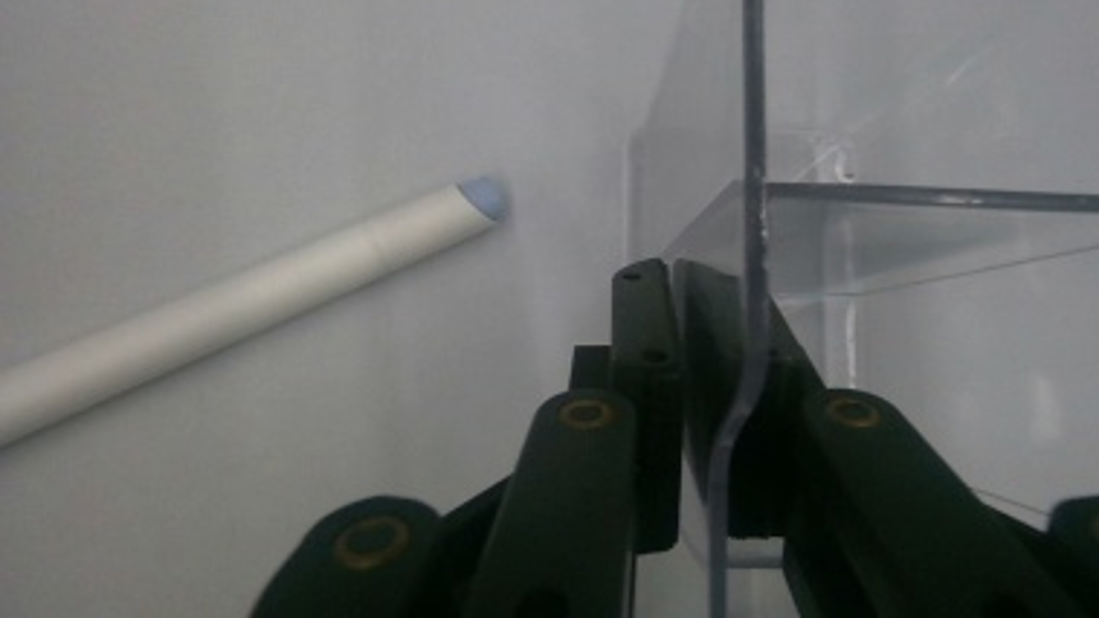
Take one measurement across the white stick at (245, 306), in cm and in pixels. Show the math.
Real span: about 1.2 cm
Edge pixels: (232, 277), (257, 333)
Apparent span = sqrt((257 - 232)^2 + (333 - 277)^2) = 61 px
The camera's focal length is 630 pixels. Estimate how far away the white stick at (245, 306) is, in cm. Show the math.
Depth = focal length * real span / apparent span = 630 * 1.2 / 61 = 12.4 cm
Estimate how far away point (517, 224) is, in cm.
15.5
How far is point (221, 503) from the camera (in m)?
0.129
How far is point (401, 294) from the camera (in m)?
0.145
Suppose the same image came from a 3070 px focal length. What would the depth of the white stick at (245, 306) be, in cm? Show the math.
Depth = focal length * real span / apparent span = 3070 * 1.2 / 61 = 60.4 cm
